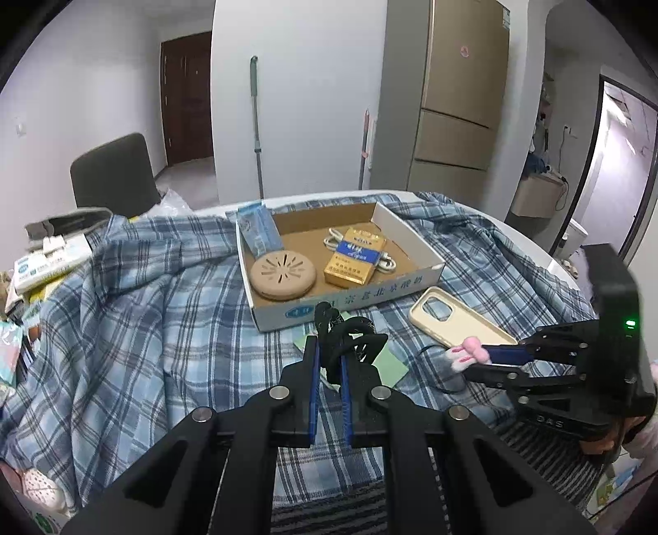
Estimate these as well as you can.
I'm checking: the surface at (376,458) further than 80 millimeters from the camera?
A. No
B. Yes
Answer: B
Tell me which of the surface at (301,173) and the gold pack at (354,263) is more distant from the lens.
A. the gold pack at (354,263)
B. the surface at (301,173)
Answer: B
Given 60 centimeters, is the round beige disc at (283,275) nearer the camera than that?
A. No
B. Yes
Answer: B
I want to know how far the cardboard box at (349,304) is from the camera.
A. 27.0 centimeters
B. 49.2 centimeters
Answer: A
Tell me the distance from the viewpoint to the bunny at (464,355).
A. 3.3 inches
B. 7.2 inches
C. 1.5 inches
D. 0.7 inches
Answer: B
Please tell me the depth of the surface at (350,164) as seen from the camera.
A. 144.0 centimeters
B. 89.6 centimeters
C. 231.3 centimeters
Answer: A
